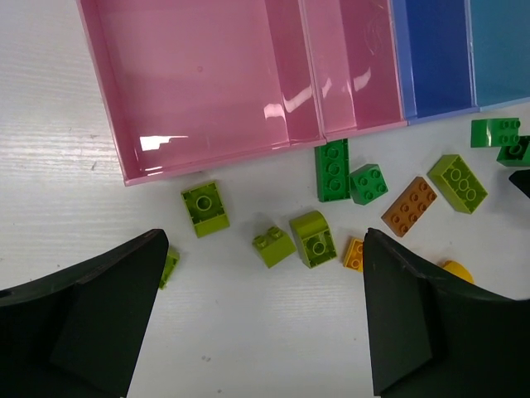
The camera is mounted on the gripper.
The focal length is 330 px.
Operator: Counting items across the picture from one side, which side, left or right, should you count from for the lime brick at (455, 180) to be counted after the yellow brick at (354, 254)?
Robot: left
Operator: Rejecting the object shown lower in the frame, which of the lime brick at (455, 180) or the yellow brick at (354, 254) would be chosen?
Robot: the lime brick
Operator: In a right-to-left scan of the image, is the lime brick at (455, 180) met before or after the midpoint?
Robot: before
Operator: Of the gripper's right or left sides in the wrist camera view, which one has the yellow brick at (354, 254)?
Robot: right
Operator: Scanning the photo from top to bottom, which of the lime brick at (455, 180) or the yellow brick at (354, 254) would you reach last?
Robot: the yellow brick
